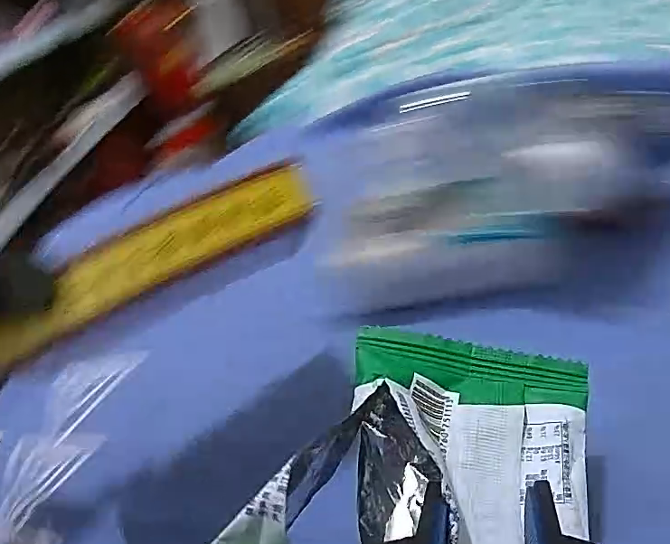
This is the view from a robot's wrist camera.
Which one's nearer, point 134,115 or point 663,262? Point 663,262, I think.
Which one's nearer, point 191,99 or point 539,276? Point 539,276, I think.
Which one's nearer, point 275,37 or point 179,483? Point 179,483, I think.
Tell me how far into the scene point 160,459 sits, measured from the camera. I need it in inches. Roughly 9.7 inches from the viewpoint.
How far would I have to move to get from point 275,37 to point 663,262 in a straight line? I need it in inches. 80.4 inches
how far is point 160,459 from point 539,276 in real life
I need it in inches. Around 7.7 inches, point to point.
